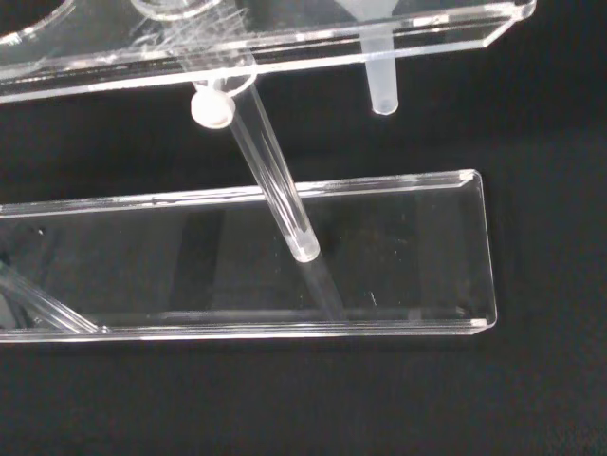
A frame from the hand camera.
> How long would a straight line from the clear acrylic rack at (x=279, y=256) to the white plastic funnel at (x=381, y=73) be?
5.9 inches
